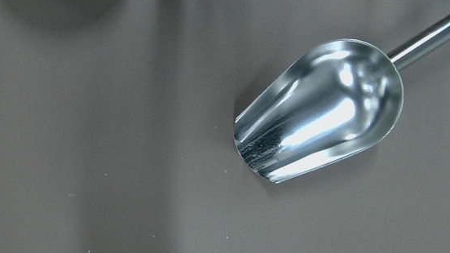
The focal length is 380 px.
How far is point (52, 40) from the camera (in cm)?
36.6
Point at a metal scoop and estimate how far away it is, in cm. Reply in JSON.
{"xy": [319, 111], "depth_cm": 33.6}
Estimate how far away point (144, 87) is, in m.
0.364
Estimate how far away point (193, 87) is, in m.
0.363
